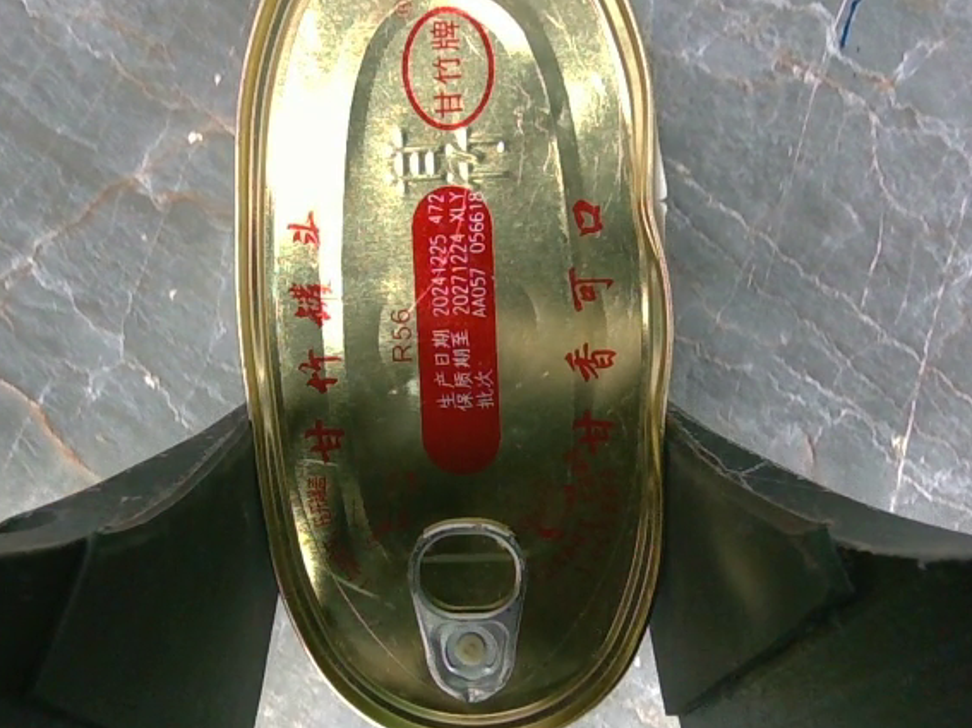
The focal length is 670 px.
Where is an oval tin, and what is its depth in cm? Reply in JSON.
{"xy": [455, 292], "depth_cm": 11.4}
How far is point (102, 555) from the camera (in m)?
0.07
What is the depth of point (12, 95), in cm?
15.7
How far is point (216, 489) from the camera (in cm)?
9.6
